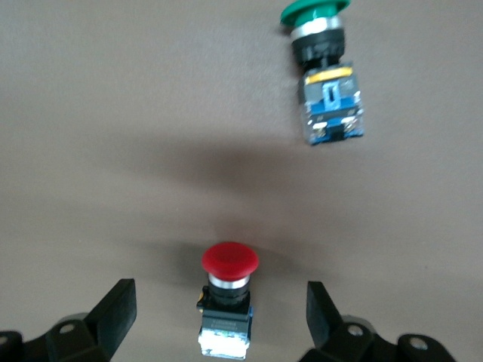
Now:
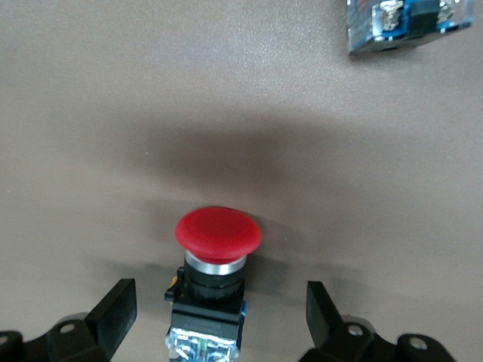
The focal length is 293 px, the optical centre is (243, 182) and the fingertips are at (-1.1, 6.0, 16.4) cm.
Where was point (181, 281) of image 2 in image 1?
[206, 295]
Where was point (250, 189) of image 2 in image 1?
[249, 228]
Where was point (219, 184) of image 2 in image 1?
[228, 226]
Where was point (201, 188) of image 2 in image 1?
[215, 230]
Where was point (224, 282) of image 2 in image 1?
[236, 293]
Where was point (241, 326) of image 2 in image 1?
[250, 324]
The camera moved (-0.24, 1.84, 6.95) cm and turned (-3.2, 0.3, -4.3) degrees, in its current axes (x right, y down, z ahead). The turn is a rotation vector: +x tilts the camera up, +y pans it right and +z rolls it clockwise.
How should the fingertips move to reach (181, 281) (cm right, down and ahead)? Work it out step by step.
Same point in image 1: (206, 295)
Lens distortion: small
Without the rotation = (206, 295) rotated by (3.2, -0.3, 4.3) degrees = (198, 274)
Parallax in x = 198 − 181 = 17 px
Pixels from centre = 198 − 243 = -45 px
Depth = (focal length × move right − pixels from centre × move ahead) / parallax = (293 × (-0.24) − (-45) × 6.95) / 17 = (-70.32 − (-312.75)) / 17 = 242.43 / 17 = 14.3 cm
Right of the camera = (x − centre x) × depth / focal length = (181 − 243) × 14.3 / 293 = -3.0 cm
Down from the camera = (y − centre y) × depth / focal length = (281 − 182) × 14.3 / 293 = 4.8 cm
From the fingertips = (right, down, depth) − fingertips = (-3.0, 4.8, 14.3) − (-1.1, 6.0, 16.4) = (-1.9, -1.2, -2.1) cm
If I closed now, would that point be between the fingertips? maybe
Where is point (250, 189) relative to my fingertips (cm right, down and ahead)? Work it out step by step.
Same point in image 1: (249, 228)
Lens distortion: small
Without the rotation = (249, 228) rotated by (3.2, -0.3, 4.3) degrees = (245, 212)
Parallax in y = 212 − 189 = 23 px
Pixels from centre = 212 − 182 = 30 px
Depth = (focal length × move down − pixels from centre × move ahead) / parallax = (293 × 1.84 − 30 × 6.95) / 23 = (539.12 − 208.5) / 23 = 330.62 / 23 = 14.4 cm
Right of the camera = (x − centre x) × depth / focal length = (250 − 243) × 14.4 / 293 = 0.3 cm
Down from the camera = (y − centre y) × depth / focal length = (189 − 182) × 14.4 / 293 = 0.3 cm
From the fingertips = (right, down, depth) − fingertips = (0.3, 0.3, 14.4) − (-1.1, 6.0, 16.4) = (1.4, -5.7, -2.0) cm
If I closed now, would that point be between the fingertips? no
